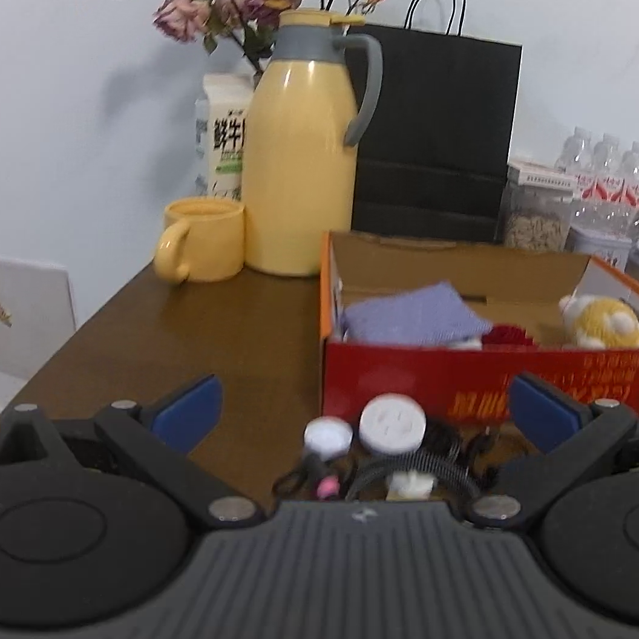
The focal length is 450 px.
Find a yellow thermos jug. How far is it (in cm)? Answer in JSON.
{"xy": [303, 124], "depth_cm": 47.8}
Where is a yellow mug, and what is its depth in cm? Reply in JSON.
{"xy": [203, 242], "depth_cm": 47.6}
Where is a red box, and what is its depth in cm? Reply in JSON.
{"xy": [508, 285], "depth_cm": 51.8}
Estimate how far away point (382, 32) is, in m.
0.588
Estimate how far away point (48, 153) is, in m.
0.732
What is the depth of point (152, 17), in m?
0.654
